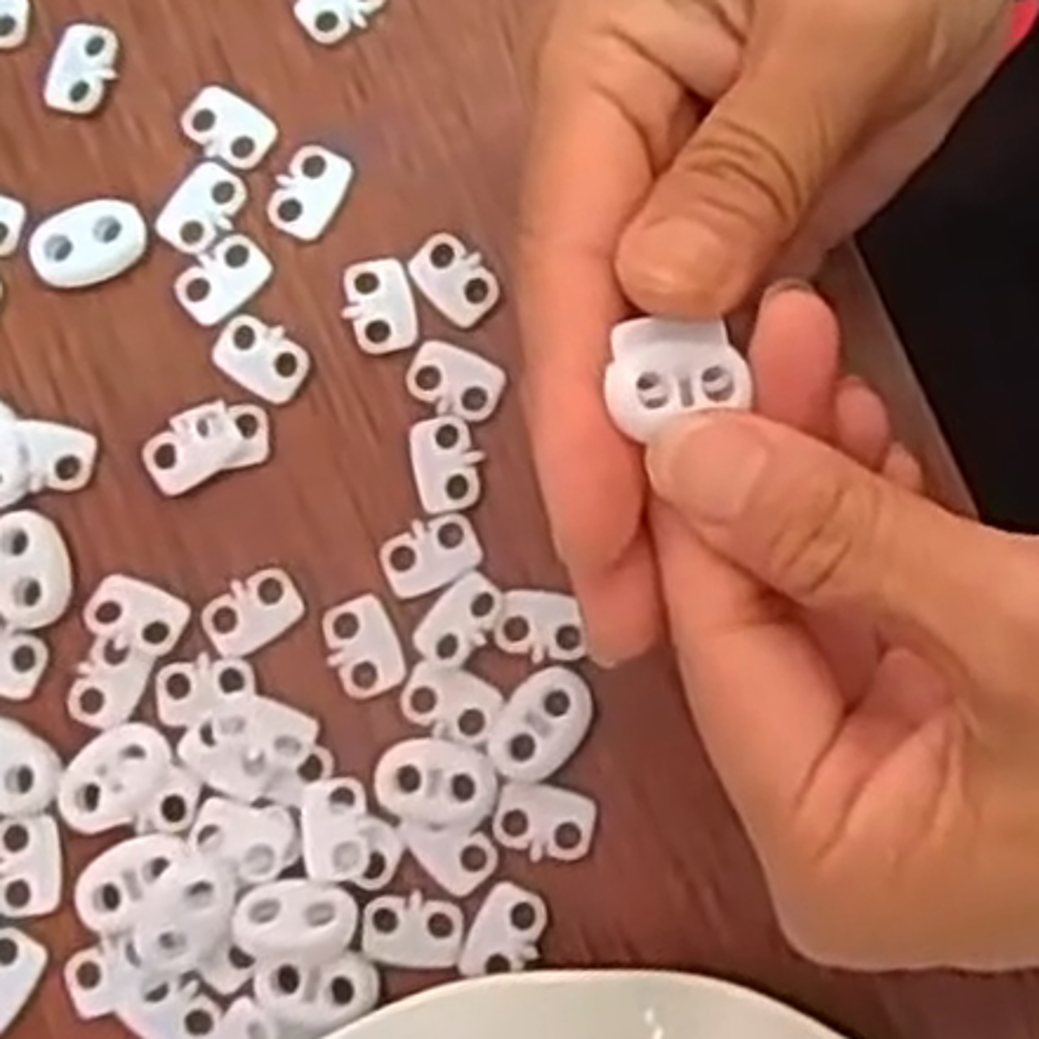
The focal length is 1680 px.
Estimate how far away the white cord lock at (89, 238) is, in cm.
33.6
